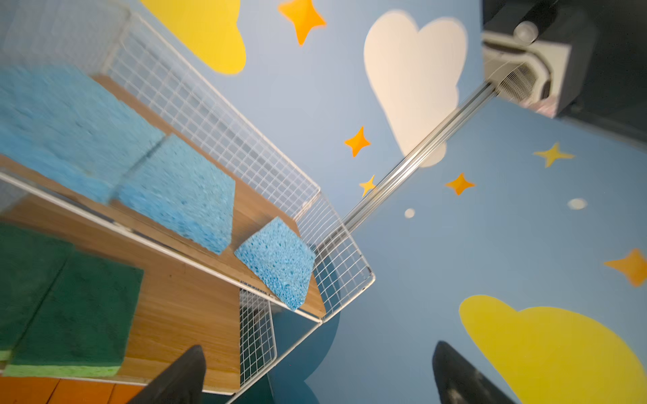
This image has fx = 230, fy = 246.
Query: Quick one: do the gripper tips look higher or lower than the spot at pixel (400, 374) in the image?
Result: higher
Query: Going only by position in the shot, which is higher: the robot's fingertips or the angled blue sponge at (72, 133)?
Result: the angled blue sponge at (72, 133)
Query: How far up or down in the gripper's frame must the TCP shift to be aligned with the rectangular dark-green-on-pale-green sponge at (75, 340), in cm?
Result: down 9.5 cm
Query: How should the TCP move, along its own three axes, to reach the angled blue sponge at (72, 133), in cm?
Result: left 14.7 cm, up 6.7 cm and forward 7.7 cm
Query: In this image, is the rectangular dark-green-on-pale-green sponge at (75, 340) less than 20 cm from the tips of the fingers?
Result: no
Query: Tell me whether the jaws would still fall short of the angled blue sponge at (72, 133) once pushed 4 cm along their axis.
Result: yes
